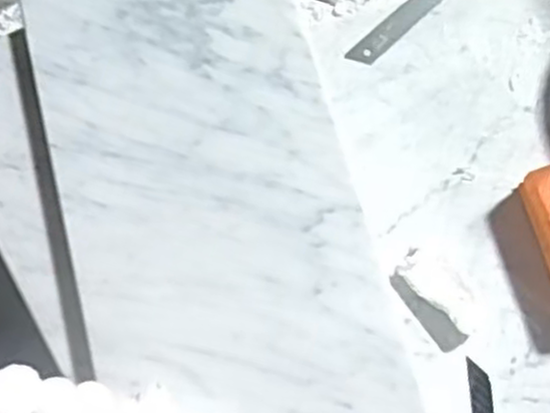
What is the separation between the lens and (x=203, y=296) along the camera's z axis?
15.55 inches

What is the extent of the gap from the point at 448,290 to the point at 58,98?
25.1 cm

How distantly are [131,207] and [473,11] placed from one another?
285 millimetres

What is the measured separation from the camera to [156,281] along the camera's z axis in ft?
1.307

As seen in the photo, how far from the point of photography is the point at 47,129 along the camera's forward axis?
42.5 cm

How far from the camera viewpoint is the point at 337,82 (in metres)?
0.522

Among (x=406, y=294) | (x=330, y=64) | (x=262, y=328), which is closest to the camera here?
(x=262, y=328)

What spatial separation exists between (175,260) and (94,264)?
0.132 feet

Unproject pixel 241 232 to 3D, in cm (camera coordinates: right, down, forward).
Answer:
(-1.7, 1.3, 40.8)

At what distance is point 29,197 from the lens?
0.423m

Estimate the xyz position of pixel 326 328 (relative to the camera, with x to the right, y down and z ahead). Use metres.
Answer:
(0.026, 0.061, 0.392)

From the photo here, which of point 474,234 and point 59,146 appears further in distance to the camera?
point 474,234

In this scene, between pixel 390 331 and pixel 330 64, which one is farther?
pixel 330 64

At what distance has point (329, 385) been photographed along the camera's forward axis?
38.3 centimetres

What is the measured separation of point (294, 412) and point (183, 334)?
0.066m

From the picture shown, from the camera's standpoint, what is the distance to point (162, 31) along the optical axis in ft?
1.458

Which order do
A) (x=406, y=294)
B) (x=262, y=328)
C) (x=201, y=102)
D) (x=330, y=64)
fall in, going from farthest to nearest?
(x=330, y=64) → (x=406, y=294) → (x=201, y=102) → (x=262, y=328)

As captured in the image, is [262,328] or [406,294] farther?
[406,294]

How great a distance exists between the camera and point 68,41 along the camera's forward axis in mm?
440

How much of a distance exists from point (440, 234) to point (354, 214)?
0.332 feet

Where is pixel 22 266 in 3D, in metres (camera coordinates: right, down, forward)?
(-0.130, 0.031, 0.412)

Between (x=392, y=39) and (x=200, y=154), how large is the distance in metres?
0.186

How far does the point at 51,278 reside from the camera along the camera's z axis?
1.343 ft
